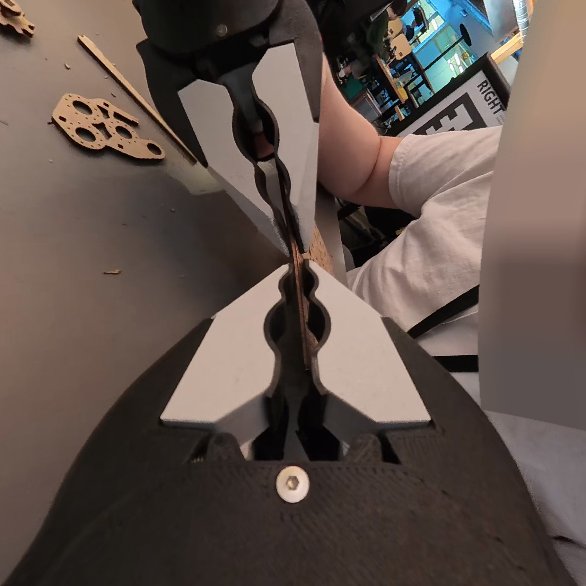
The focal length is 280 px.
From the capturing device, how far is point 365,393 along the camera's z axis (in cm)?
7.0

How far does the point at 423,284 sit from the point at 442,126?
2.156ft

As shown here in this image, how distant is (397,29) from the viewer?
3785 millimetres

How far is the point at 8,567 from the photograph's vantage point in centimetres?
9.6

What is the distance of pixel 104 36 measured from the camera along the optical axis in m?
0.221

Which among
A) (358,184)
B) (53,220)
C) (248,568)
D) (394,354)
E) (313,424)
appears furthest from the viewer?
(358,184)

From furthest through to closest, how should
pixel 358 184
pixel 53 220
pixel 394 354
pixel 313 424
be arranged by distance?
1. pixel 358 184
2. pixel 313 424
3. pixel 53 220
4. pixel 394 354

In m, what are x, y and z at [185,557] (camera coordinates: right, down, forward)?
(-0.016, 0.040, 0.043)

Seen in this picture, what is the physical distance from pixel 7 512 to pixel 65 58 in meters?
0.253

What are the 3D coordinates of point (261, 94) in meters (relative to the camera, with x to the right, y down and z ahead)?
(-0.015, -0.100, 0.140)

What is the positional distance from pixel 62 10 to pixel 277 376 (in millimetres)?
302

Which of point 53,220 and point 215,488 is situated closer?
point 215,488

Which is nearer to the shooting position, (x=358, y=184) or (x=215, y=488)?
(x=215, y=488)

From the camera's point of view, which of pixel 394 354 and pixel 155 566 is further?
pixel 394 354

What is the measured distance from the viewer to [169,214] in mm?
200

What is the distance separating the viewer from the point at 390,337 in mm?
87

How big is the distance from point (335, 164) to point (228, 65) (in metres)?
0.245

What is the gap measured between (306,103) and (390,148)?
0.973ft

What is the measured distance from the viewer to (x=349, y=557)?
1.66 inches

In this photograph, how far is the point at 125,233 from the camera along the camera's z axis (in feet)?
0.560

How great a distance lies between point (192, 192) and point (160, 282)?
0.089 metres

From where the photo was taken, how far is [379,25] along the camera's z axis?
10.153 ft

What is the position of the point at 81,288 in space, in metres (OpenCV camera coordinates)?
(-0.105, -0.003, 0.143)
